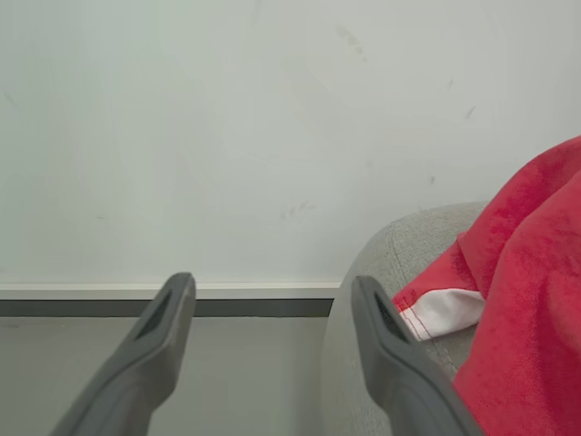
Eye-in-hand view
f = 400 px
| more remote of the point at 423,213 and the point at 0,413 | The point at 0,413 |
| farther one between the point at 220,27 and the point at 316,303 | The point at 316,303 |
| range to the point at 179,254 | 62 cm |
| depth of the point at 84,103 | 51 cm |
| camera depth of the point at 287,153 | 55 cm |
